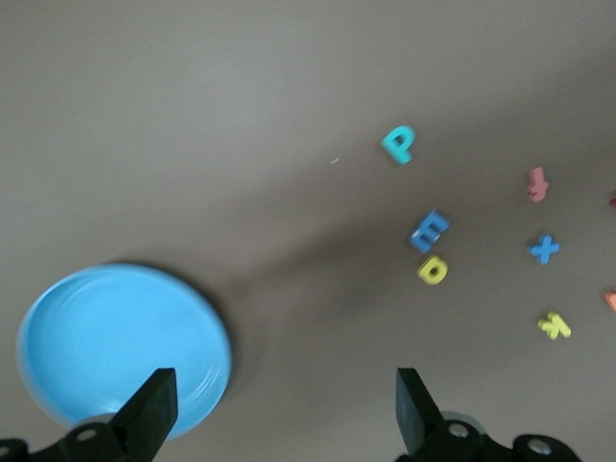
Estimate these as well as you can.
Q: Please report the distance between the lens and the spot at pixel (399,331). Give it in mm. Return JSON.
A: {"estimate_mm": 400}
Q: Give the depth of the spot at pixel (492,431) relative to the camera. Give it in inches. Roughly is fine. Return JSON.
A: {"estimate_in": 17}
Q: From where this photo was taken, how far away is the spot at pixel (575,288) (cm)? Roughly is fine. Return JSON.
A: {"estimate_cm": 40}
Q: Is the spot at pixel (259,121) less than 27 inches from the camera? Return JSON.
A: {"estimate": true}
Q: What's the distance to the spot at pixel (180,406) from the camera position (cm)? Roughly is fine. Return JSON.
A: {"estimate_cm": 39}
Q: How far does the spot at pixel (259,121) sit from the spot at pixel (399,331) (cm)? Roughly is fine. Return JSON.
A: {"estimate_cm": 26}
